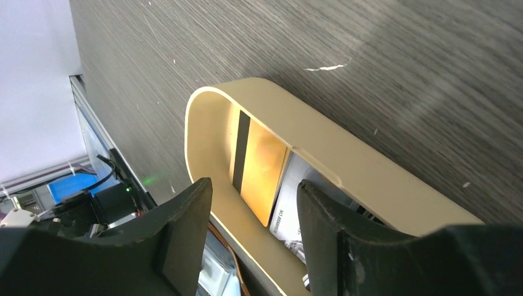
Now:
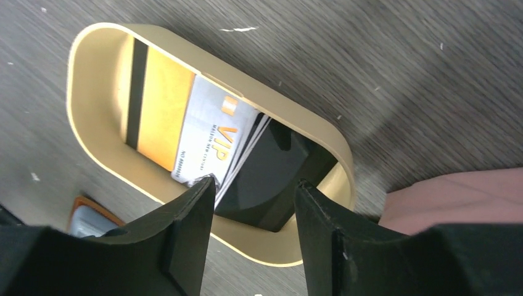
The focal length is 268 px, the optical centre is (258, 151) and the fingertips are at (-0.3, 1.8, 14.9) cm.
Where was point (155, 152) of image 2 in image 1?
[253, 202]
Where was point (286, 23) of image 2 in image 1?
[382, 57]
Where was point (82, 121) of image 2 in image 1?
[196, 158]
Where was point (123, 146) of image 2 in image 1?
[229, 186]
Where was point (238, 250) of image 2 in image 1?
out of view
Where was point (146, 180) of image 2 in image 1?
[243, 230]
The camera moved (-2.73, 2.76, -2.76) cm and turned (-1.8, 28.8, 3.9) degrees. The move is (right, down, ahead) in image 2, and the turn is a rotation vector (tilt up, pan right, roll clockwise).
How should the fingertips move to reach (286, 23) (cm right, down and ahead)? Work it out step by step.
Same point in image 1: (382, 57)
Lens distortion: small
Without the rotation = (382, 57) rotated by (1.8, -28.8, -3.9) degrees = (234, 53)
Shift in x = 234 - 286 = -52 px
Pixels from centre = 234 - 258 = -24 px
Depth = (focal length * move right - pixels from centre * move ahead) / shift = (268 * (-2.73) - (-24) * (-2.76)) / (-52) = (-731.64 - 66.24) / (-52) = -797.88 / (-52) = 15.3 cm
Right of the camera = (x - centre x) * depth / focal length = (286 - 258) * 15.3 / 268 = 1.6 cm
Down from the camera = (y - centre y) * depth / focal length = (23 - 151) * 15.3 / 268 = -7.3 cm
From the fingertips = (right, down, depth) - fingertips = (1.6, -7.3, 15.3) - (-0.3, 1.8, 14.9) = (1.9, -9.1, 0.4) cm
Is that point where the fingertips would close? no
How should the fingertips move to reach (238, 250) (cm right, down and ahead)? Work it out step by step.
Same point in image 1: out of view, so can't triangulate
Estimated depth: about 18.3 cm
Right of the camera = (x - centre x) * depth / focal length = (238 - 258) * 18.3 / 268 = -1.4 cm
Down from the camera = (y - centre y) * depth / focal length = (250 - 151) * 18.3 / 268 = 6.8 cm
From the fingertips = (right, down, depth) - fingertips = (-1.4, 6.8, 18.3) - (-0.3, 1.8, 14.9) = (-1.1, 5.0, 3.4) cm
Is that point where the fingertips would close? no
